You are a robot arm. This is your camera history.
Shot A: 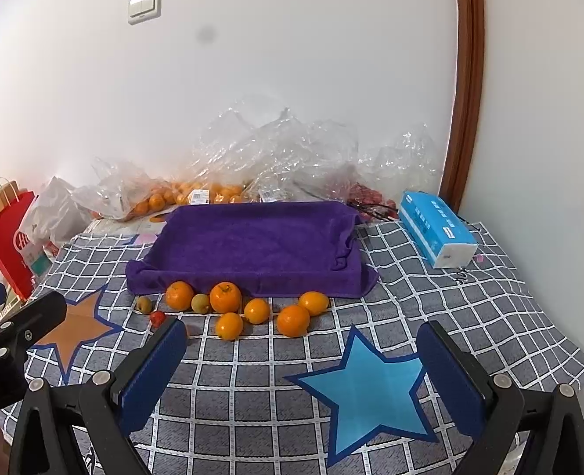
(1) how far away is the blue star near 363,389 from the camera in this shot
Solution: The depth is 9.8 in.
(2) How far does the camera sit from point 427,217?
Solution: About 16.4 in from the camera.
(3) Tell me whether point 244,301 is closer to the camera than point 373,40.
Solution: Yes
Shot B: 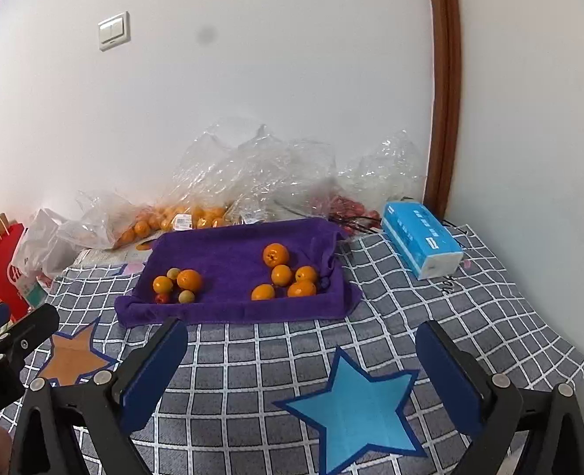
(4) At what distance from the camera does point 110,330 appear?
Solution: It's 13.6 in away.
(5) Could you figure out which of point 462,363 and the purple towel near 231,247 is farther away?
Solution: The purple towel near 231,247.
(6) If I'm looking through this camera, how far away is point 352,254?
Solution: Somewhere near 18.6 in.
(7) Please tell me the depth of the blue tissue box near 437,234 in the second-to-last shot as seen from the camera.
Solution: That's 15.1 in.
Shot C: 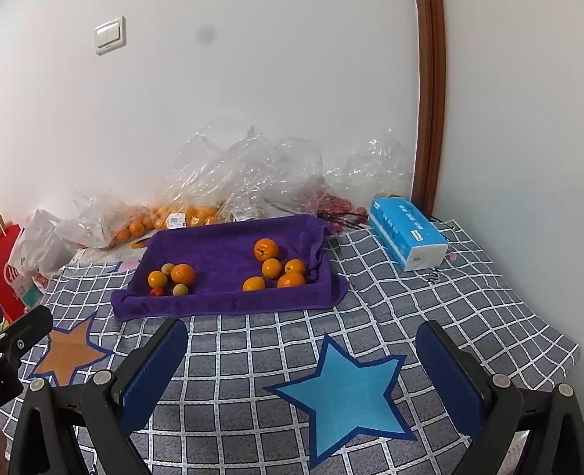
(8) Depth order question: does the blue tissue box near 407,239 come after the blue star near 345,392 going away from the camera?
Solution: Yes
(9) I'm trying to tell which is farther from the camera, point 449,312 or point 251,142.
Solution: I think point 251,142.
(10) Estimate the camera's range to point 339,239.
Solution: About 20.3 in from the camera.
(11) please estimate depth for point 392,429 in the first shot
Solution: It's about 8.1 in away.
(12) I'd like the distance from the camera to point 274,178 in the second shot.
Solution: 20.5 in from the camera.
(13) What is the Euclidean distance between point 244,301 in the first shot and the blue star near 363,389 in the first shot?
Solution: It's about 7.7 in.
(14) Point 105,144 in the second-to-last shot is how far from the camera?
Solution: 21.3 in, roughly.
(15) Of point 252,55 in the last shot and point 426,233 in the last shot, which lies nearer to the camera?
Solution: Point 426,233 in the last shot.
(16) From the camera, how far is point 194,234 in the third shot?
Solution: It's about 20.9 in away.
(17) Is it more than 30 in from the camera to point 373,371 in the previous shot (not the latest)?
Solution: No
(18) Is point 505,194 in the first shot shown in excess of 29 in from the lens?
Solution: No
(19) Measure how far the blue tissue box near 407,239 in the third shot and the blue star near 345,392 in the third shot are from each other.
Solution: Around 10.2 in.
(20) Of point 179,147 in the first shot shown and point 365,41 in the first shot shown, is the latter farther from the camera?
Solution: No
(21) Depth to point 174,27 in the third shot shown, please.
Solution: 17.3 in, roughly.
